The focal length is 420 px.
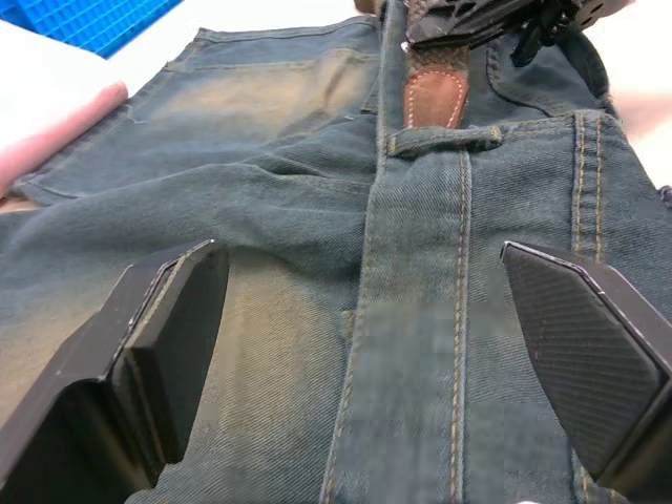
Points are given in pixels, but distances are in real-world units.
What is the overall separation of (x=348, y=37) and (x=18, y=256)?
29.8 cm

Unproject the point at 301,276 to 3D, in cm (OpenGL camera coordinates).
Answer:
(-1.5, -1.1, -18.9)

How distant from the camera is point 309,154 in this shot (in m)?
0.23

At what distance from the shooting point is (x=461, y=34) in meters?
0.21

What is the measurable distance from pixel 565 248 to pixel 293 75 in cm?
26.4

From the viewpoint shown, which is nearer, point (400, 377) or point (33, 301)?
point (400, 377)

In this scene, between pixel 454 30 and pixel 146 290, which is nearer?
pixel 146 290

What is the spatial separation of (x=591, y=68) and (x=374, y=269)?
199 millimetres

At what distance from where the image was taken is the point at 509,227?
0.16 metres

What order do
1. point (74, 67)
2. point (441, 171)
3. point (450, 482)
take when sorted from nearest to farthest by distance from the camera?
point (450, 482), point (441, 171), point (74, 67)

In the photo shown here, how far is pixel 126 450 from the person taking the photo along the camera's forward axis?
61 mm

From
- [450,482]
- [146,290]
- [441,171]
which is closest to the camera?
[146,290]

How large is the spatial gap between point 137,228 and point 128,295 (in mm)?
164

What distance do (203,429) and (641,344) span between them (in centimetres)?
14.8

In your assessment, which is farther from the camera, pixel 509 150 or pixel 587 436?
pixel 509 150

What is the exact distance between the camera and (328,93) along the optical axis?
31.3 centimetres

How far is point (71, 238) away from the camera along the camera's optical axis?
221 mm

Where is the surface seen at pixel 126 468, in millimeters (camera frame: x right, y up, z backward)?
(-31, -33, -62)

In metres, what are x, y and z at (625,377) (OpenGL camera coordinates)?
(0.044, -0.019, -0.062)

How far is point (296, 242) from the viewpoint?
187 mm

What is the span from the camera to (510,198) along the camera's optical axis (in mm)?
168

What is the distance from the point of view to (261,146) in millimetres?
272

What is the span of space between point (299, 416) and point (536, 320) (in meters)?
0.10
